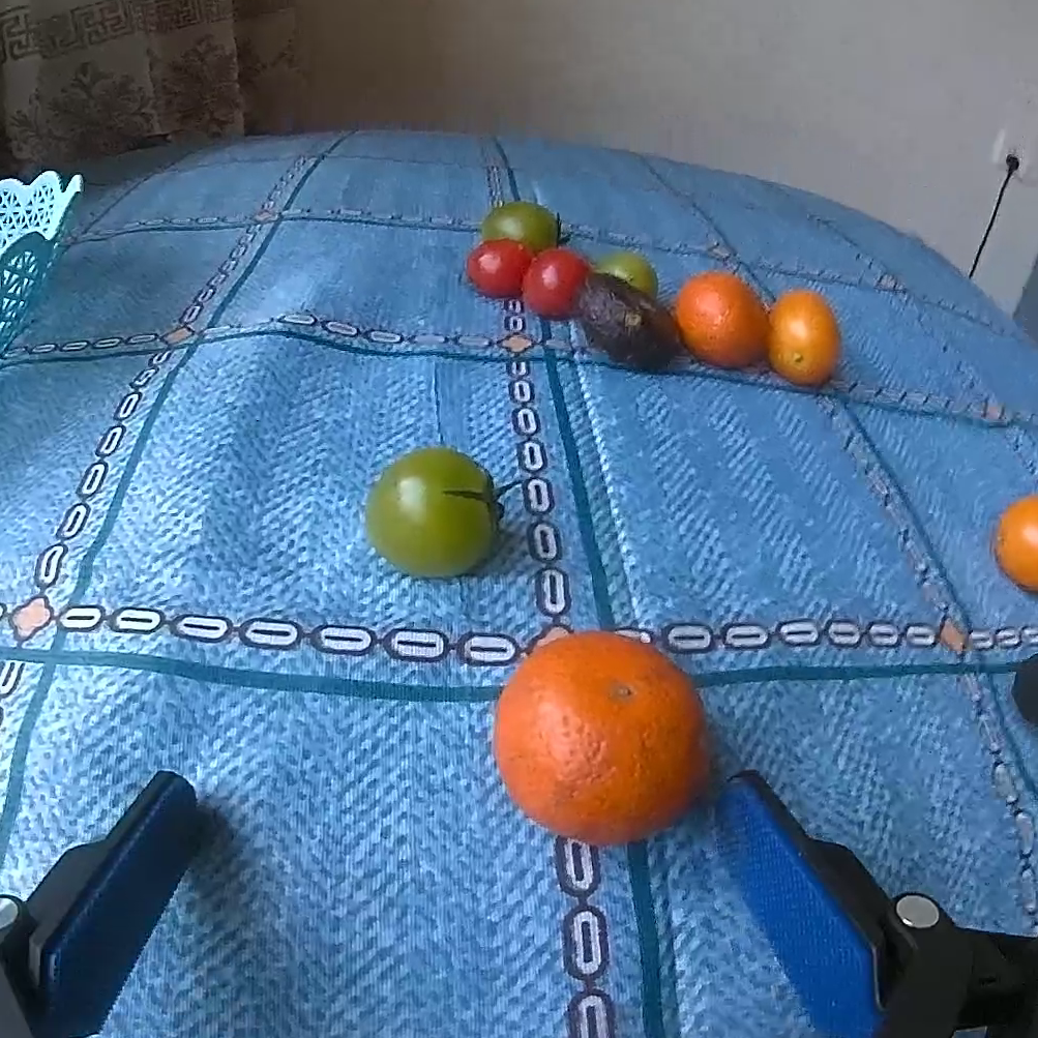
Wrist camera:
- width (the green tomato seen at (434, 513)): 0.03 m
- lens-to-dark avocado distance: 0.20 m
